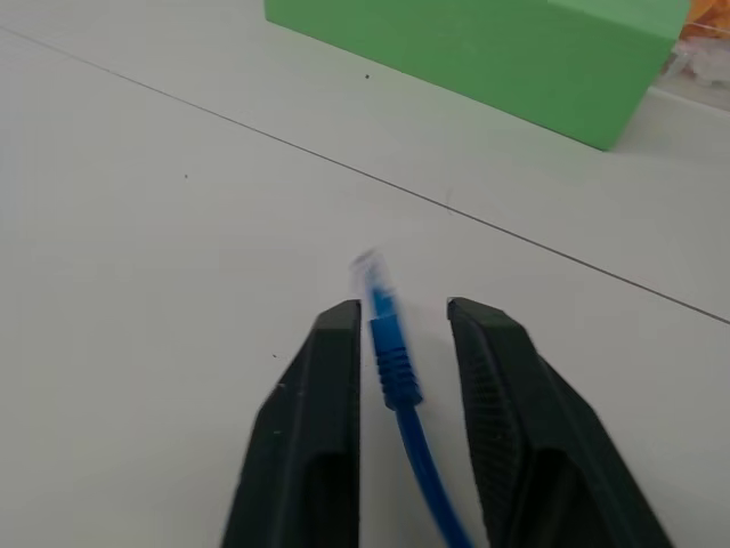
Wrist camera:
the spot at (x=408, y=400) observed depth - 9.8 centimetres
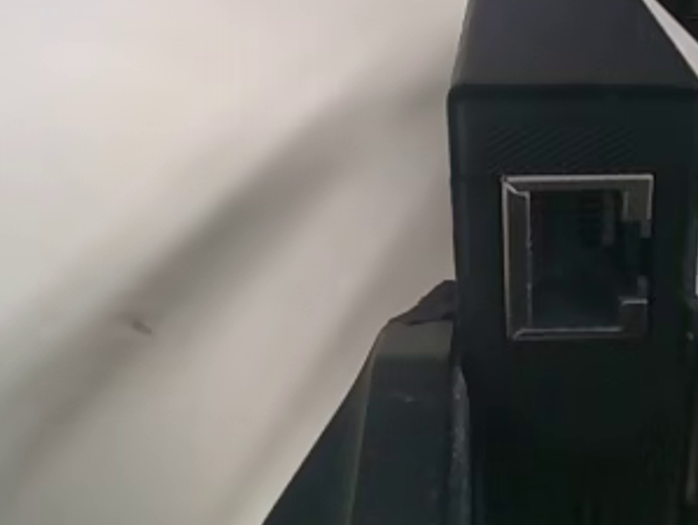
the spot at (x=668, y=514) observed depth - 8.1 centimetres
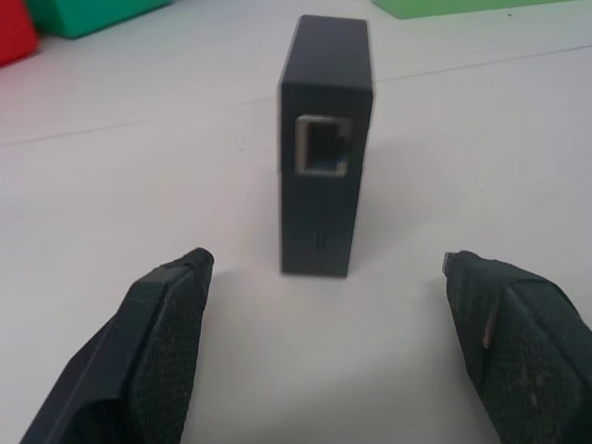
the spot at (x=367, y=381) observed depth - 9.4 centimetres
